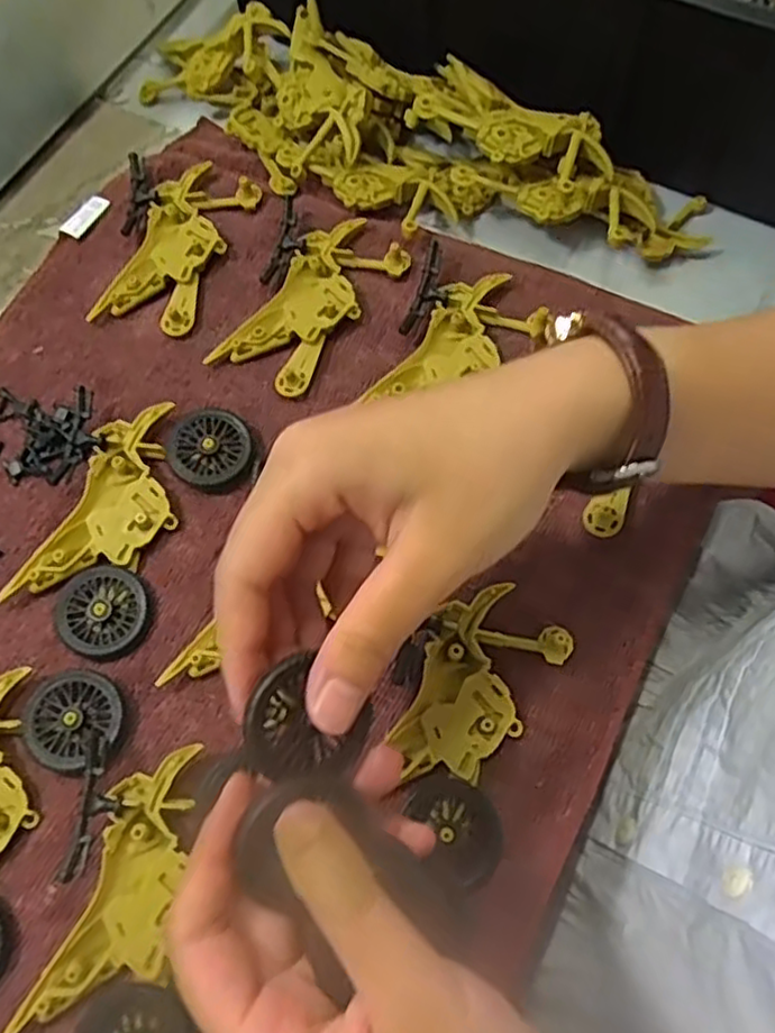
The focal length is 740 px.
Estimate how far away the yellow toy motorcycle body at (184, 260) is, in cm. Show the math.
Endpoints: (207, 161), (124, 315)
Physical span ≈ 9.0 cm
Span in pixels = sqrt((207 - 124)^2 + (315 - 161)^2) = 175 px
Distance = focal length * physical span / span in pixels = 740 * 9.0 / 175 = 38.1 cm
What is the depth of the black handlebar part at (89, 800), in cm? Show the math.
Endpoints: (96, 730), (64, 884)
Physical span ≈ 5.7 cm
Span in pixels = sqrt((96 - 64)^2 + (884 - 730)^2) = 157 px
Distance = focal length * physical span / span in pixels = 740 * 5.7 / 157 = 26.9 cm
